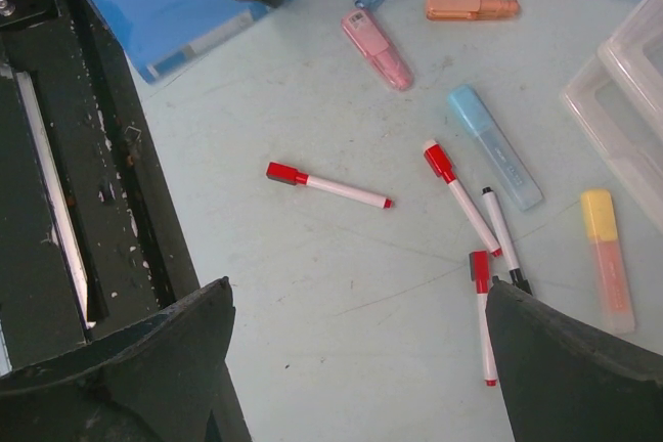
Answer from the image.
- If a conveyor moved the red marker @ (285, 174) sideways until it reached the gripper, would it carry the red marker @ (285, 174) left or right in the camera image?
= right
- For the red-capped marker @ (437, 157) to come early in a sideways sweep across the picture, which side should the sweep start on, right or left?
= right
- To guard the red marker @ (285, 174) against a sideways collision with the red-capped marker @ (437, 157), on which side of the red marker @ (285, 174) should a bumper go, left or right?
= right
